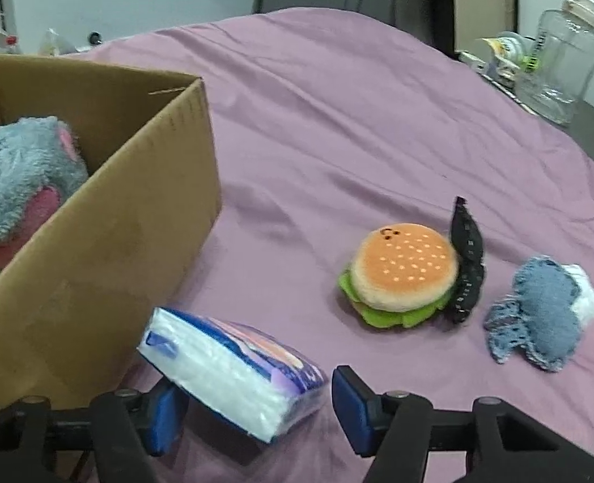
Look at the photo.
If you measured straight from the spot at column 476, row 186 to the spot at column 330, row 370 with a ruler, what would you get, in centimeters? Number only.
20.7

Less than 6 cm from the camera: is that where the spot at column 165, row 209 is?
No.

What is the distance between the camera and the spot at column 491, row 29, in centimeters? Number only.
70.9

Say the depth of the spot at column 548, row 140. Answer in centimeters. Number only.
39.8

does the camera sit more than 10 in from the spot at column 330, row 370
No.

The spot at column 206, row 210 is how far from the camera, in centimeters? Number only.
18.0

